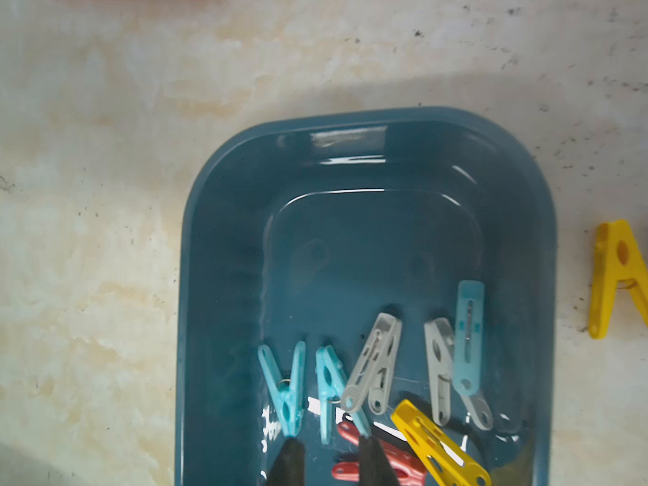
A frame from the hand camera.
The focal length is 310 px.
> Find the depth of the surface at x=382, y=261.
About 19.2 centimeters
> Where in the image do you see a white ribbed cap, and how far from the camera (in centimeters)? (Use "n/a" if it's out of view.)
n/a
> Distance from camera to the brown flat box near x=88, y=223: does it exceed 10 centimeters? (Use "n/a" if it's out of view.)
n/a
